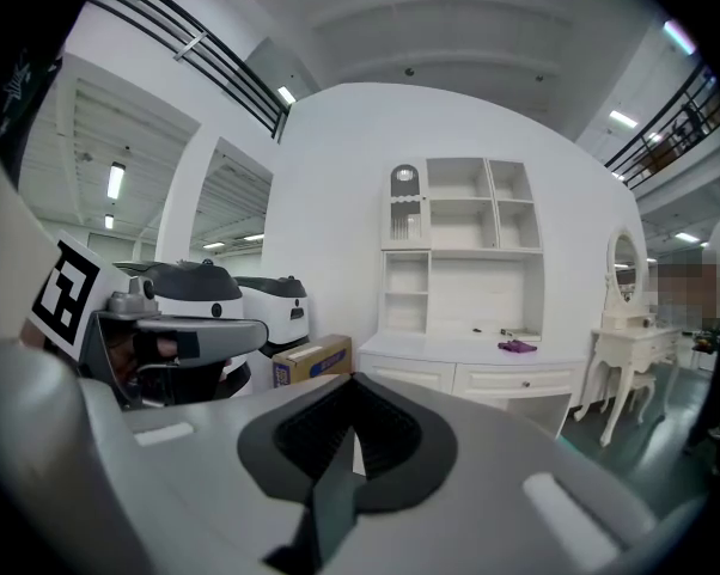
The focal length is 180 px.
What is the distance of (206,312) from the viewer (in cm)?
49.0

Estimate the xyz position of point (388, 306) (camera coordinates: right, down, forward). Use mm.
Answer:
(200, 137, 1274)

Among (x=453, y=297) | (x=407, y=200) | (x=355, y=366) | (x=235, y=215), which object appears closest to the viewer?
(x=407, y=200)

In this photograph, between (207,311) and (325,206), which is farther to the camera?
(325,206)

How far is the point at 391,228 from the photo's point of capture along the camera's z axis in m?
1.055

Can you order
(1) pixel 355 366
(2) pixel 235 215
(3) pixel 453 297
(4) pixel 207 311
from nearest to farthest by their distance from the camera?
(4) pixel 207 311
(3) pixel 453 297
(1) pixel 355 366
(2) pixel 235 215

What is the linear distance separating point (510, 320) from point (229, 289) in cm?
157.9

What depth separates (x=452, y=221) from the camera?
115.0cm

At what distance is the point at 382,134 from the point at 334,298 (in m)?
1.506

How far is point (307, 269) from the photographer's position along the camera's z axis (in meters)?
1.509

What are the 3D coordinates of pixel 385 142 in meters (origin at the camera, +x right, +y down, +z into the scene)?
(0.222, -1.248, 1.305)

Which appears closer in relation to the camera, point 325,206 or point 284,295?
point 284,295

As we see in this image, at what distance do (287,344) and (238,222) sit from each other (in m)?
4.053

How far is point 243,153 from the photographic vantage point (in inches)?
55.33

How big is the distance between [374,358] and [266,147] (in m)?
2.398

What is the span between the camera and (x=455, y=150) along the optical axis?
1.110 meters

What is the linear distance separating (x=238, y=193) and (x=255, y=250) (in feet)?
7.611

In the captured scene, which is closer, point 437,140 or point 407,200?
point 407,200

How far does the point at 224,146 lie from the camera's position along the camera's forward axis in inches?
48.71

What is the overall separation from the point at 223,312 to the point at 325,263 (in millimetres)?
949

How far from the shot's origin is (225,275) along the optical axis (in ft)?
2.014

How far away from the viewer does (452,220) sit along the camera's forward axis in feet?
3.771

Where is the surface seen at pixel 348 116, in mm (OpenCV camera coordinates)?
(-119, -1786, 1464)
